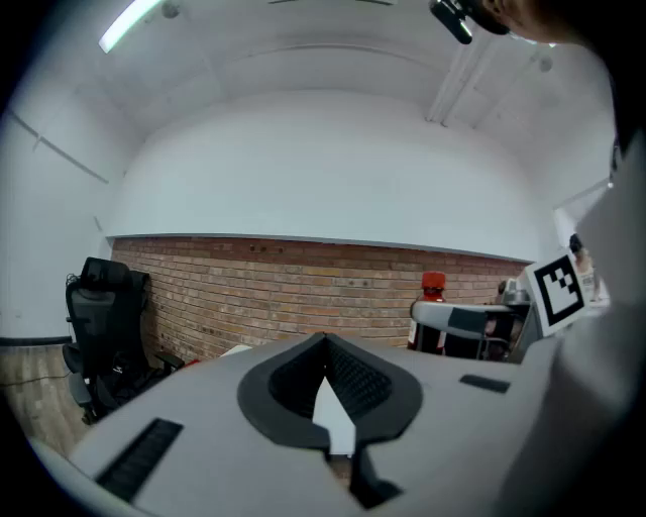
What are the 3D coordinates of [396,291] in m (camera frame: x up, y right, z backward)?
(-0.206, 0.452, -0.882)

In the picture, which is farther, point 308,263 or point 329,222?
point 308,263

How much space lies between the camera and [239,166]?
91.1cm

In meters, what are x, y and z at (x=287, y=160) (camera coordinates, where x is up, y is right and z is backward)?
(0.656, -0.240, -0.902)

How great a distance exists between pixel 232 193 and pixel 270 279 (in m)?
0.615

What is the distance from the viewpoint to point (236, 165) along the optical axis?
3.000ft

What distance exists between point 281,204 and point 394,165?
0.778m

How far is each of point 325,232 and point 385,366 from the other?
76.7 cm

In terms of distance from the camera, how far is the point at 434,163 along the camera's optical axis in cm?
85.7

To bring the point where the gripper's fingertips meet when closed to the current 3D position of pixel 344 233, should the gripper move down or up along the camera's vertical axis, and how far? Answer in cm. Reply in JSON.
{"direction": "up", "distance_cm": 18.4}

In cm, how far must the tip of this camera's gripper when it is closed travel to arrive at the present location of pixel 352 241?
74.5

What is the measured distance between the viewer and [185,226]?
2.754 ft

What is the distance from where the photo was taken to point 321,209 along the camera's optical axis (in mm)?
830

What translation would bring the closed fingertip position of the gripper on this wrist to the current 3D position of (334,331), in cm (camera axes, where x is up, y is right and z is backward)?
(-37.9, 5.9, -73.3)

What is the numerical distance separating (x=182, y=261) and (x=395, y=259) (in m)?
1.556

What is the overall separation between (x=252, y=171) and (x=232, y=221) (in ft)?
1.247

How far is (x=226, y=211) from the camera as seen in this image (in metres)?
0.846

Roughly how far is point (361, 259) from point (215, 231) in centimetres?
92.5

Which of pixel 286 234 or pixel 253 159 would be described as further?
pixel 253 159

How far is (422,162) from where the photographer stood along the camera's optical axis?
0.863 metres

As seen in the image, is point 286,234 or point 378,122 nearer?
point 286,234

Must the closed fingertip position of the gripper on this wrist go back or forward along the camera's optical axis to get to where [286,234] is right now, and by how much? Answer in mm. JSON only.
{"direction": "forward", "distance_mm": 699}

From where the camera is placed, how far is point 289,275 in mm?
910

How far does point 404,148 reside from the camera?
0.888m

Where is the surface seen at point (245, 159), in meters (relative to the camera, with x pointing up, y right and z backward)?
(0.719, -0.560, -0.922)
